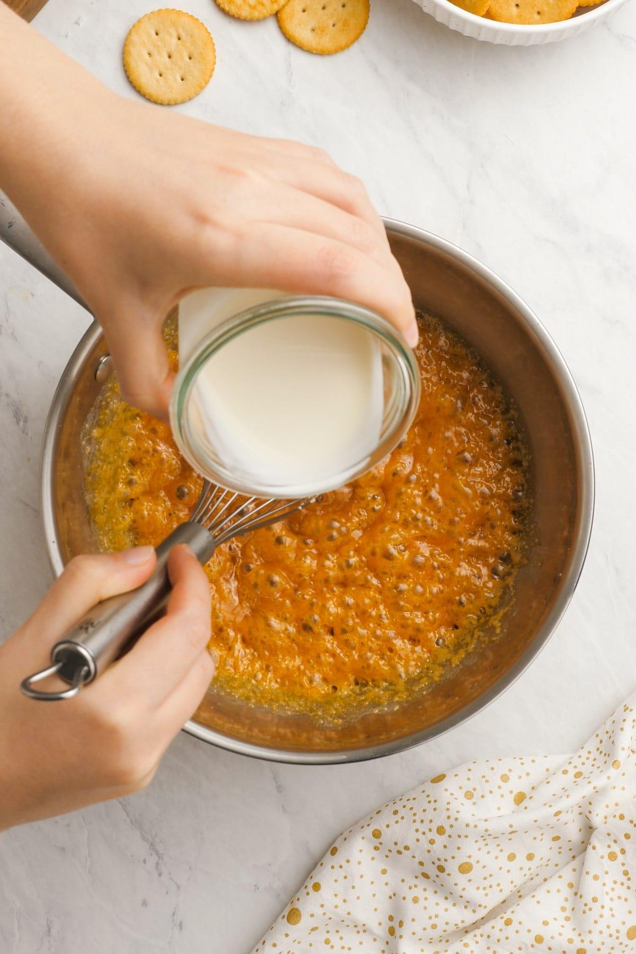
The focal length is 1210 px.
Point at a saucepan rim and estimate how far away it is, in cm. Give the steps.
Position in the image: (574, 550)
Endpoints: (55, 573), (593, 470)
Size in the image = √((593 − 55)² + (573 − 470)²) = 548 px
Actual size ≈ 23.4 cm
Distance = focal length × actual size / size in the image = 1210 × 23.4 / 548 = 51.7 cm
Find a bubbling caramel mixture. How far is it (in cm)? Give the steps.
Position in the image: (346, 548)
Endpoints: (102, 548), (526, 526)
Size in the image = √((526 − 102)² + (548 − 526)²) = 425 px
Actual size ≈ 19.8 cm
Distance = focal length × actual size / size in the image = 1210 × 19.8 / 425 = 56.4 cm
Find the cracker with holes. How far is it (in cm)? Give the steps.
Position in the image: (169, 56)
Endpoints: (164, 9), (174, 103)
Size in the image = √((174 − 164)² + (103 − 9)²) = 95 px
Actual size ≈ 4.6 cm
Distance = focal length × actual size / size in the image = 1210 × 4.6 / 95 = 58.6 cm
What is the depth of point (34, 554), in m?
0.593
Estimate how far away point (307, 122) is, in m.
0.599
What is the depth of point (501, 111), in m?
0.602
